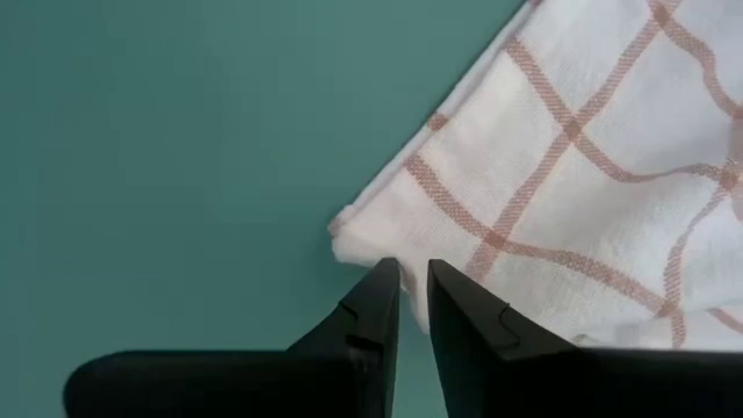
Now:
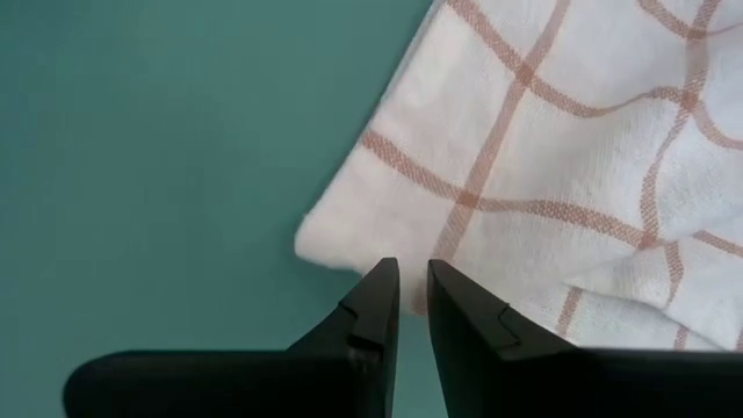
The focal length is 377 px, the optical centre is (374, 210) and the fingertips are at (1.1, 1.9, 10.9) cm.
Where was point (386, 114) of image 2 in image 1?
[434, 144]
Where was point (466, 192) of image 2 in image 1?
[494, 232]
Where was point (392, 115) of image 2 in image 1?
[440, 146]
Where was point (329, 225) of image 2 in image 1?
[361, 238]
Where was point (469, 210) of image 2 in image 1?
[495, 250]
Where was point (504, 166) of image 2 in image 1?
[535, 214]
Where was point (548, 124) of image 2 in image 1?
[585, 181]
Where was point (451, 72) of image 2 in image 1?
[502, 115]
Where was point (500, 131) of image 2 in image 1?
[538, 180]
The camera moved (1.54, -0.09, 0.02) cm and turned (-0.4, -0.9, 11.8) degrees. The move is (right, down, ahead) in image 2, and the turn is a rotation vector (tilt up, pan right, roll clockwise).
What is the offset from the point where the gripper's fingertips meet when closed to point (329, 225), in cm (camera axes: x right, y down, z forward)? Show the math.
Match in image 1: (361, 238)
Lens distortion: small
Without the rotation = (361, 238) rotated by (0.4, 0.9, -11.8) degrees = (373, 237)
Parallax in x = 373 - 329 = 44 px
Pixels from centre = 373 - 374 = -1 px
Depth = (focal length · move right - pixels from centre · move ahead) / parallax = (377 · 1.54 - (-1) · 0.02) / 44 = (580.58 - (-0.02)) / 44 = 580.6 / 44 = 13.2 cm
Right of the camera = (x - centre x) · depth / focal length = (329 - 374) · 13.2 / 377 = -1.6 cm
Down from the camera = (y - centre y) · depth / focal length = (225 - 210) · 13.2 / 377 = 0.5 cm
From the fingertips = (right, down, depth) - fingertips = (-1.6, 0.5, 13.2) - (1.1, 1.9, 10.9) = (-2.7, -1.4, 2.3) cm
Between the fingers? no
